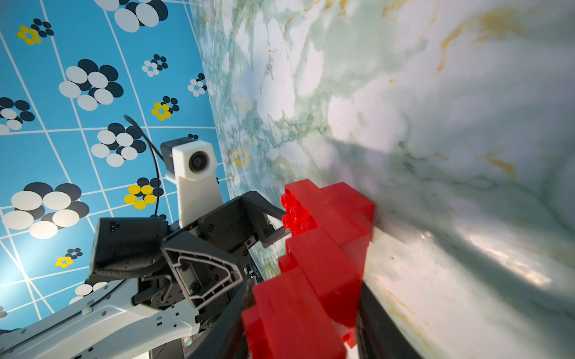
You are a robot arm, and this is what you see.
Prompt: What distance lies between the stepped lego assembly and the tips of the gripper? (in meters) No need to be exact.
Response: 0.04 m

